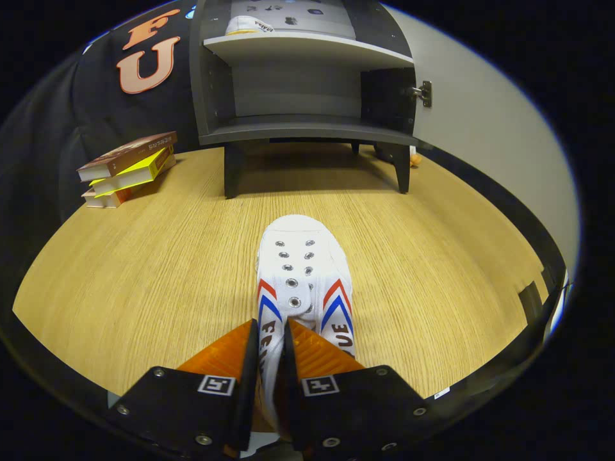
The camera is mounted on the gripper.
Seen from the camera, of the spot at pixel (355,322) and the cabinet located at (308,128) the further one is the cabinet located at (308,128).
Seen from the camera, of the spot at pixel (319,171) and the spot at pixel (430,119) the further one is the spot at pixel (319,171).
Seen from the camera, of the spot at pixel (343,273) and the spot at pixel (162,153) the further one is the spot at pixel (162,153).
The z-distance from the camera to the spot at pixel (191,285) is 18.1 cm.
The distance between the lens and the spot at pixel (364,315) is 17.4 cm.
